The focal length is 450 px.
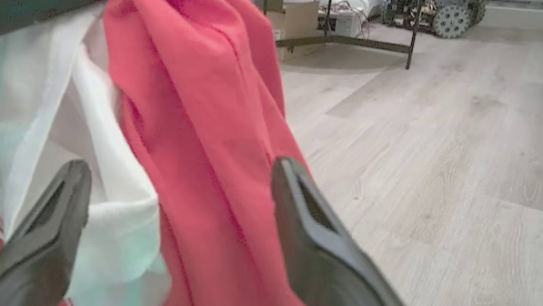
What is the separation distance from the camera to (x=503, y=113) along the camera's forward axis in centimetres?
192.1

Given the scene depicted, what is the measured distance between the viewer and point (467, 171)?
1.450 meters

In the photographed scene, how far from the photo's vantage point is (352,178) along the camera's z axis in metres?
1.359

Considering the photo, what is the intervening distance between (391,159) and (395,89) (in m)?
0.715

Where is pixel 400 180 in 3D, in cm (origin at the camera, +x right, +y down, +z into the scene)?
(34.6, 7.2, 137.4)

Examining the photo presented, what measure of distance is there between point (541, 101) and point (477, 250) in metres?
1.228

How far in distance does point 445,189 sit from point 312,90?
827 millimetres

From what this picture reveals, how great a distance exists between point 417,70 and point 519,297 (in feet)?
5.237

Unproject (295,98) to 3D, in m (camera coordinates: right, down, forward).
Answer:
(0.094, -0.223, 1.931)

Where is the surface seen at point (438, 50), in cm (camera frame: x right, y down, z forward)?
(94.4, -59.5, 281.0)

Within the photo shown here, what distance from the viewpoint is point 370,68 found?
241.8cm

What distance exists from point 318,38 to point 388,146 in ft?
3.889

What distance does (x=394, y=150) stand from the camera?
60.70 inches

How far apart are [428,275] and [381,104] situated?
3.313 feet

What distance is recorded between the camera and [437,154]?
153.9cm

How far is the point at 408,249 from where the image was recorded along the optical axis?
3.581 feet

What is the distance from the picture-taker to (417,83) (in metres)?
2.210

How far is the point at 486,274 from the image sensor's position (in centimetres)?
104.7
